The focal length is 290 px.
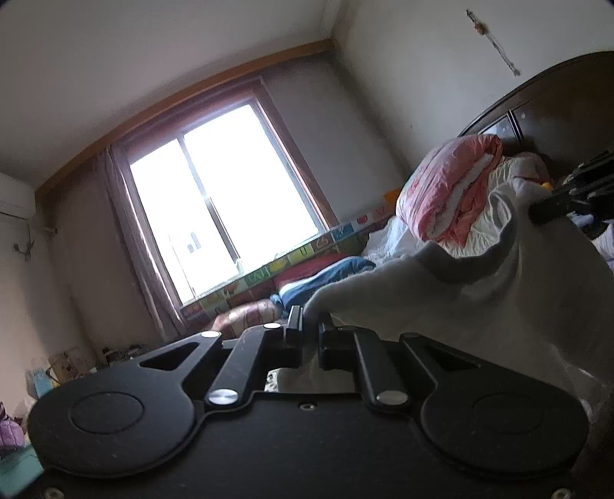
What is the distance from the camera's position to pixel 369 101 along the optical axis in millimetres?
2037

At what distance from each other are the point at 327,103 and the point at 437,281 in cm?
226.7

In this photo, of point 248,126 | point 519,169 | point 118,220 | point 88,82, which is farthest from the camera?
point 248,126

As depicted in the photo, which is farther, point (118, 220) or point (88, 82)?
point (118, 220)

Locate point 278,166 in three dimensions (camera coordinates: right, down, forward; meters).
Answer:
(-0.226, -0.613, 2.097)

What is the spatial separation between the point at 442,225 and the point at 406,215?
24.5cm

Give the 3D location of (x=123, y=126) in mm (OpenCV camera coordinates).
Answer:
(-1413, -922, 1719)

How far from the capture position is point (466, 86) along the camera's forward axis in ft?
3.848

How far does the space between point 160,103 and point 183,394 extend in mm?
2326

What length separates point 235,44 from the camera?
5.462 feet

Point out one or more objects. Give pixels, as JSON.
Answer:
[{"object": "dark wooden headboard", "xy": [556, 111]}, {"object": "white garment", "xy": [480, 292]}]

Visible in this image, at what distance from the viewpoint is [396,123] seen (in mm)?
1894

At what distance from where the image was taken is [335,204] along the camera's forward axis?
6.637 ft

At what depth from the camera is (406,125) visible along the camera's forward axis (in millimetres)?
1805

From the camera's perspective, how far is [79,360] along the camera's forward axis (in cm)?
141.3

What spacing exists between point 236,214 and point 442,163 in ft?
4.687

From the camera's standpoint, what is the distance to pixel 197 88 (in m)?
1.830

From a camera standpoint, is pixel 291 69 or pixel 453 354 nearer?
pixel 453 354
